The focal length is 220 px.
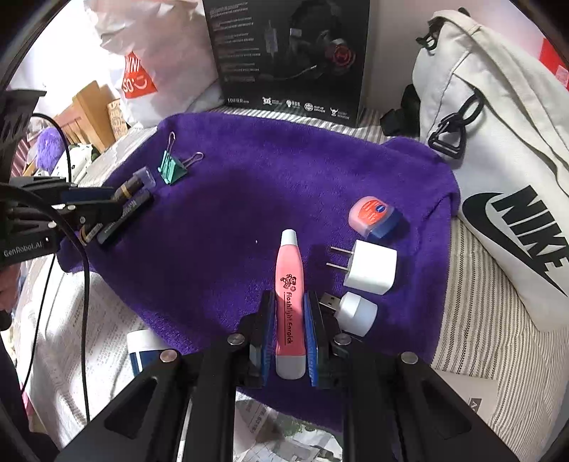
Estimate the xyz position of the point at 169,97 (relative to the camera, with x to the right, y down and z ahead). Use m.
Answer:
(-0.181, -0.216, 0.239)

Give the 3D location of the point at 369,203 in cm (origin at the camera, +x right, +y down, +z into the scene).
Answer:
(6.1, -2.9, 15.6)

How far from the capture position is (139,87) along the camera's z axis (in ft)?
0.657

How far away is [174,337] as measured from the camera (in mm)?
100

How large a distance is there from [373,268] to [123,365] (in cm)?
20.8

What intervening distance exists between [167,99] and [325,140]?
0.838 ft

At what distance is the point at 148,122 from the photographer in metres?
0.283

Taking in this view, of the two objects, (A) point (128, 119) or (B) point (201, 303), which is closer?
(B) point (201, 303)

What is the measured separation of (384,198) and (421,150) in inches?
2.35

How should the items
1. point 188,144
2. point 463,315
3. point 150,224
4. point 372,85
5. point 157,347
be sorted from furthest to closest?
point 372,85, point 188,144, point 150,224, point 463,315, point 157,347

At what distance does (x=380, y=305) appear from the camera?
13.6cm

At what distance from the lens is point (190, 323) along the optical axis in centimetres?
13.7

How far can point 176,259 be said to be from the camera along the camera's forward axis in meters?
0.162

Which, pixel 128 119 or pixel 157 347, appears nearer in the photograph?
pixel 157 347

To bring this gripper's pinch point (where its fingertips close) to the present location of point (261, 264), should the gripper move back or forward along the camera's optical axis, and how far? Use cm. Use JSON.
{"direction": "forward", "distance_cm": 2.7}

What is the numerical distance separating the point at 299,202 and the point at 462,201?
0.490 ft

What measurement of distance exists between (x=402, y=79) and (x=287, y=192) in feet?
0.839

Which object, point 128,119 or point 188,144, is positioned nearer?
point 188,144

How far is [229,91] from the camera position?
268mm

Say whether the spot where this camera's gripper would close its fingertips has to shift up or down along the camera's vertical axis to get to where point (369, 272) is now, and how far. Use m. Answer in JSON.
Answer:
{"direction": "up", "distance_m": 0.018}

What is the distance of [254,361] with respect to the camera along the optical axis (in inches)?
2.61

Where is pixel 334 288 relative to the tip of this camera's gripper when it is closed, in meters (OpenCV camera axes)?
(0.030, -0.004, 0.016)

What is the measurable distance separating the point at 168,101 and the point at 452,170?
1.226 feet

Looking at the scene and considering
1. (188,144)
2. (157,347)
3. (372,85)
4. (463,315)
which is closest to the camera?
(157,347)

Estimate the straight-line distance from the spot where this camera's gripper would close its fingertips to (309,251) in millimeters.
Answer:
44

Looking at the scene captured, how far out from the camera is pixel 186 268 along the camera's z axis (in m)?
0.158

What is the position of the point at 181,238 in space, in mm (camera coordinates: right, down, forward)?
(-93, -2, 171)
